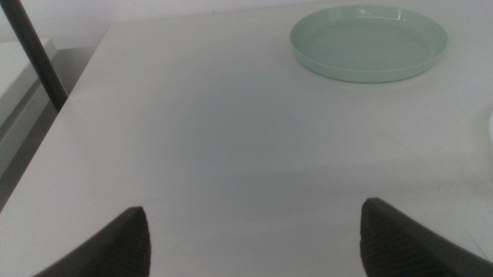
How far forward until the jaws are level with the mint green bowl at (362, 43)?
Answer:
36 cm
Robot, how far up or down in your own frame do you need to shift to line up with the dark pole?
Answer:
6 cm up
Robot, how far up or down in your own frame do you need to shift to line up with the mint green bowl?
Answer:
2 cm up
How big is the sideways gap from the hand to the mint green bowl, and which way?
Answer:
15 cm right
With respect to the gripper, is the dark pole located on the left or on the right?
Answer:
left
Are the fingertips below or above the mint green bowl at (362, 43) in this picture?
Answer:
below
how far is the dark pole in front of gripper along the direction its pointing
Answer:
28 cm
